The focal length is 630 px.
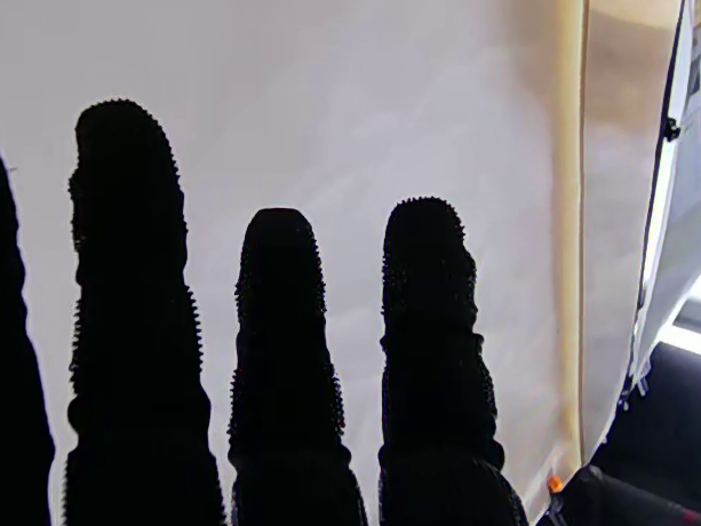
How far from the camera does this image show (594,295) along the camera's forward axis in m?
1.02

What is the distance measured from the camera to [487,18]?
0.72 meters

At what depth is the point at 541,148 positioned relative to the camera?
876mm

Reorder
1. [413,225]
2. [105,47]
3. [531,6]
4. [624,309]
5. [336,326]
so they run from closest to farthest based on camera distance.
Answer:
[413,225] < [105,47] < [336,326] < [531,6] < [624,309]

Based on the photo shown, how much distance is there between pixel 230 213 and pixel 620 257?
2.357ft

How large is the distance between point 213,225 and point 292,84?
5.47 inches

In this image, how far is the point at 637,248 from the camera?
102.5 centimetres

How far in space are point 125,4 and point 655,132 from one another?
0.82 metres

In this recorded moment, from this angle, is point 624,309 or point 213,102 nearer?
point 213,102

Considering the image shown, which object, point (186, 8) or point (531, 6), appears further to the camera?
point (531, 6)

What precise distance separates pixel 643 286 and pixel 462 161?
48.3 centimetres

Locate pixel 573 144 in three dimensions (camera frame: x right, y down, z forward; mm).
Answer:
(299, -165, 913)

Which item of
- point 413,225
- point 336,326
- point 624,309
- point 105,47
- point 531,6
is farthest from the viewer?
point 624,309

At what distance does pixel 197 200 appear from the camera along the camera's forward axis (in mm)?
464

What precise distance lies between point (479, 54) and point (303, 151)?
0.961 feet

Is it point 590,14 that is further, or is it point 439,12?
point 590,14

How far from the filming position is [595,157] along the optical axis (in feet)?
3.08

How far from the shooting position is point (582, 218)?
0.96 meters

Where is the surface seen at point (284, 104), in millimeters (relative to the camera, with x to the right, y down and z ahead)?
(-55, -132, 512)

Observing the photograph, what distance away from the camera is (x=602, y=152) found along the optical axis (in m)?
0.94

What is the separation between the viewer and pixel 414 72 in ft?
2.09

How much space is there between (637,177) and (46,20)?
0.87 metres

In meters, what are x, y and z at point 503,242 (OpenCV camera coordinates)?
(0.187, -0.027, 0.833)
